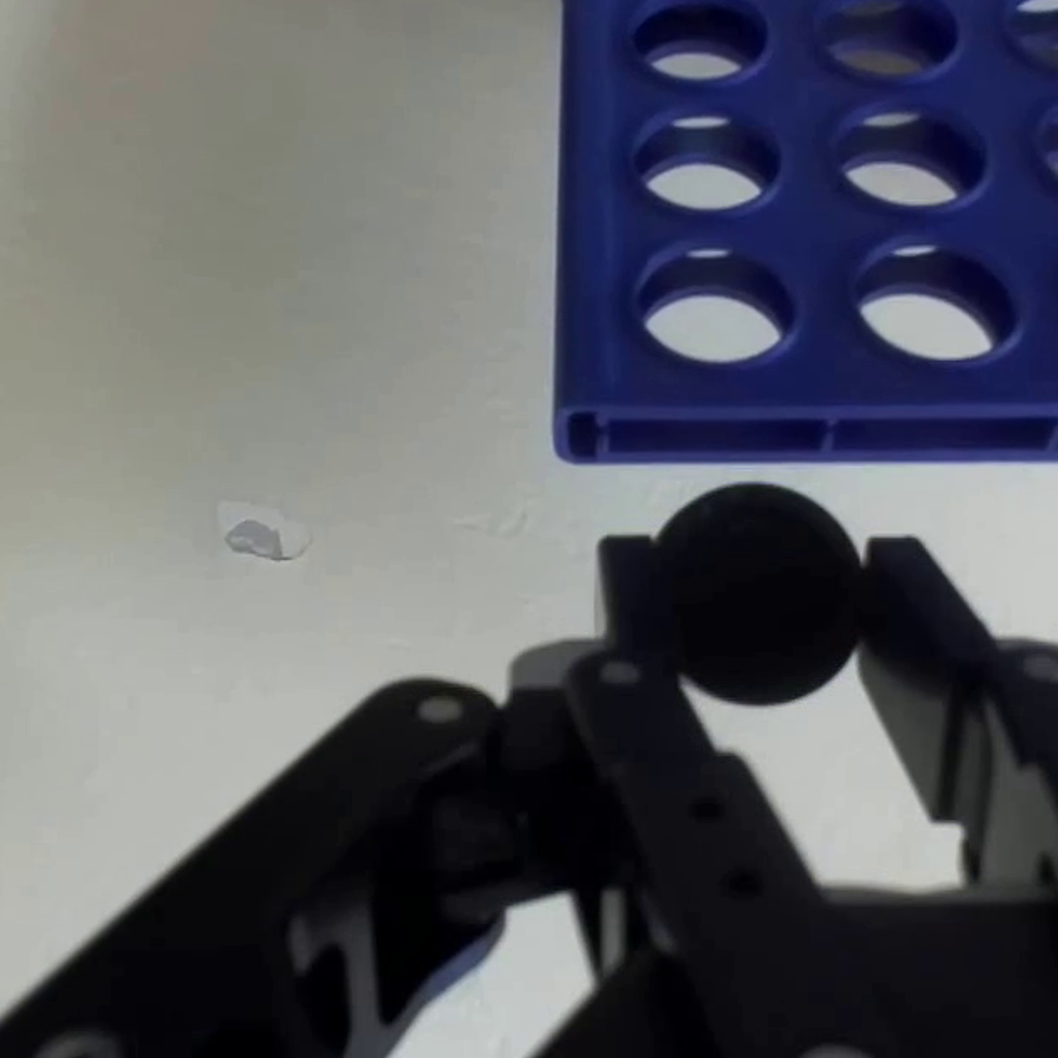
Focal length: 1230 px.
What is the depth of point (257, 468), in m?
0.285
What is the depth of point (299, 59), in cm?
34.8
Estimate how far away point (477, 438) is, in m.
0.319
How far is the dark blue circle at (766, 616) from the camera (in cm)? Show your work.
Real span ≈ 3.0 cm
Edge pixels: (743, 483), (782, 702)
Span in the image = √((782 - 743)² + (702 - 483)²) = 222 px
Distance from the camera = focal length × real span / span in the image = 1230 × 3.0 / 222 = 16.6 cm
